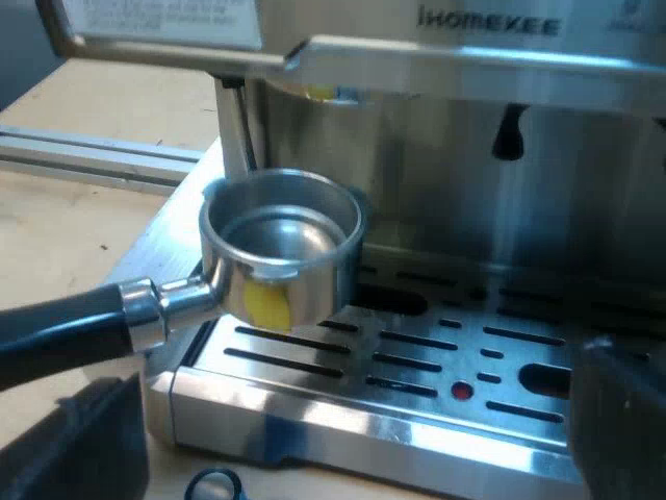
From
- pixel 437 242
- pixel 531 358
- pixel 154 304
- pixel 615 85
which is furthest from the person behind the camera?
pixel 437 242

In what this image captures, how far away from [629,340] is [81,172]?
449mm

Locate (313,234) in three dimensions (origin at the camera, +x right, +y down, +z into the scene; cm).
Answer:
(-1.1, -1.1, 25.3)

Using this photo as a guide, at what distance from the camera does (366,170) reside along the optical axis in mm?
364

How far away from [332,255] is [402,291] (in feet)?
0.528

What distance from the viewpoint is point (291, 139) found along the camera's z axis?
0.364 metres

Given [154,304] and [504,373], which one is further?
[504,373]

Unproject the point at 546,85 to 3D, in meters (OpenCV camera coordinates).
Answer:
(0.060, -0.052, 0.188)

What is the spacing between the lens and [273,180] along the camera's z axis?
0.252 m

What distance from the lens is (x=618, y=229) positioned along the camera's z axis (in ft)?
1.129

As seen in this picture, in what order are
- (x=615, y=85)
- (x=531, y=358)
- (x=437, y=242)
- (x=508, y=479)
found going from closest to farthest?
(x=615, y=85) < (x=508, y=479) < (x=531, y=358) < (x=437, y=242)

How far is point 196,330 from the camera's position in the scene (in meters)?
0.357

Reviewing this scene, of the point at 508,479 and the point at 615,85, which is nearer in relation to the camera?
the point at 615,85

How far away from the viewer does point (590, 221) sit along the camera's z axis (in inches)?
13.60

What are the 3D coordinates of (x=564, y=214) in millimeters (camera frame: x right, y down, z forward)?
(121, -26, 347)

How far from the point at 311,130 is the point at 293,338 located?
0.116m

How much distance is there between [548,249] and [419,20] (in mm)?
212

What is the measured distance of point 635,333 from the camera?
13.41 inches

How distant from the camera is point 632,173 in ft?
1.053

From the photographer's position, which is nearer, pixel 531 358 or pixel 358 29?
pixel 358 29

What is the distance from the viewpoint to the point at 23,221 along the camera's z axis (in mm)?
522

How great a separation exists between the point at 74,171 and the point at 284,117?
28.2 cm

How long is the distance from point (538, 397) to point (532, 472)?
38 millimetres
